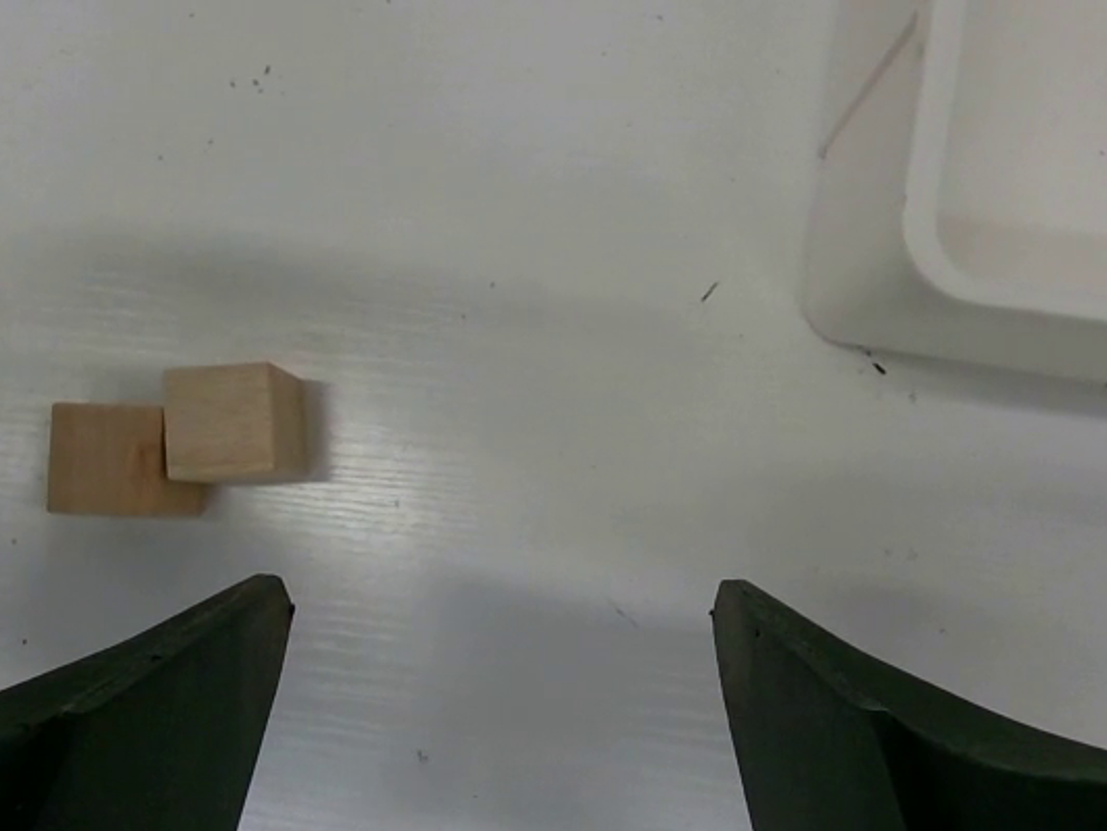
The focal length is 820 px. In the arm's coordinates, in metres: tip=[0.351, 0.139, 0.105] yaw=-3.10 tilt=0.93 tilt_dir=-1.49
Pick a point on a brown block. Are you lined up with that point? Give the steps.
Brown block: at (106, 447)
Spot straight below the gripper: (526, 576)
Offset right in the picture: about -0.109 m
Offset up in the picture: about 0.034 m
Picture right, in the arm's axes = (cos(yaw), sin(yaw)) = (cos(-3.10), sin(-3.10)) = (-0.999, -0.042)
Picture up, in the arm's axes = (-sin(yaw), cos(yaw)) = (0.042, -0.999)
Move = offset right * picture right + offset up * picture up = -0.109 * (-0.999, -0.042) + 0.034 * (0.042, -0.999) = (0.110, -0.029) m
Target = tip + move = (0.351, 0.139) + (0.110, -0.029) = (0.461, 0.110) m
Distance to move = sqrt(0.110^2 + (-0.029)^2) = 0.114 m
Lined up (within 0.02 m)? 0.114 >= 0.02, so no
